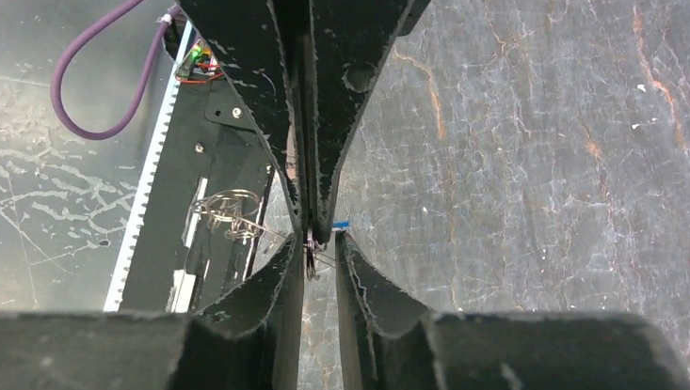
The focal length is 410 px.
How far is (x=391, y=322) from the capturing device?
0.073m

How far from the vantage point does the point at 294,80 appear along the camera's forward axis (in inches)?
4.04

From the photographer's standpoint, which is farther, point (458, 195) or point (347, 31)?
point (458, 195)

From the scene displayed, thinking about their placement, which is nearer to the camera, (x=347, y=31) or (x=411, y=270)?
(x=347, y=31)

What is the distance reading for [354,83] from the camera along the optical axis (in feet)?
0.331

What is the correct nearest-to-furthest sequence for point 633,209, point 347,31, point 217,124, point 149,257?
point 347,31 < point 149,257 < point 217,124 < point 633,209

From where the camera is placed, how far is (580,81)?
464 mm

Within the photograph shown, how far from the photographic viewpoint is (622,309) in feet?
1.400

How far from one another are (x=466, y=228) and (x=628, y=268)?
0.174 meters

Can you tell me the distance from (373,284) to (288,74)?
55mm

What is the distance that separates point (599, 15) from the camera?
480 millimetres

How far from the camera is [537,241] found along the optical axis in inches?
16.94

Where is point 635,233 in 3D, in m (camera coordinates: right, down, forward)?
(0.305, 0.041, 0.441)

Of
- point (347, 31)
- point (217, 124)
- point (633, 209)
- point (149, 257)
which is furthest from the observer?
point (633, 209)

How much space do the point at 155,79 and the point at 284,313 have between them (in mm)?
419

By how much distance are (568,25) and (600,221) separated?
22.4 centimetres

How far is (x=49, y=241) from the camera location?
0.383 metres

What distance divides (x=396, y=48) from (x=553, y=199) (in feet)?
0.767

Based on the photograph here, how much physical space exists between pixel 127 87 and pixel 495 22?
16.20 inches

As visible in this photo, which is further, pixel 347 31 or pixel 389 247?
pixel 389 247

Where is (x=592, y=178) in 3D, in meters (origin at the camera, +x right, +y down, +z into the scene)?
(0.264, -0.018, 0.447)

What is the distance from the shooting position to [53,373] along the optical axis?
0.030 m

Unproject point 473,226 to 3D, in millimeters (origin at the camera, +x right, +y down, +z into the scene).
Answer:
(132, 32, 427)
